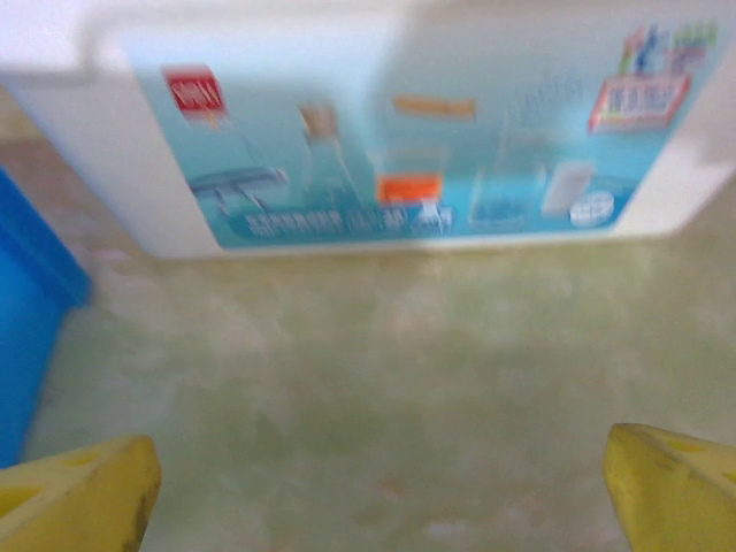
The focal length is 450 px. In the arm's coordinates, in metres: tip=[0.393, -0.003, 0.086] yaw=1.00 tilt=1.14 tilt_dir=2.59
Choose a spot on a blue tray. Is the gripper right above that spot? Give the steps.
Blue tray: pixel (44, 282)
Going straight down, the gripper lands at: (387, 528)
Gap right in the image ≈ -0.144 m
Gap up in the image ≈ 0.089 m
Image right, in the arm's axes = (cos(yaw), sin(yaw)) = (cos(1.00), sin(1.00)) = (0.540, 0.841)
Image up, in the arm's axes = (-sin(yaw), cos(yaw)) = (-0.841, 0.540)
Move = gap right × image right + gap up × image up = -0.144 × (0.540, 0.841) + 0.089 × (-0.841, 0.540) = (-0.153, -0.073) m
Target = tip + move = (0.393, -0.003) + (-0.153, -0.073) = (0.240, -0.076) m
Length of the move = √((-0.153)² + (-0.073)²) = 0.170 m
Lined up (within 0.02 m)? 0.170 ≥ 0.02, so no
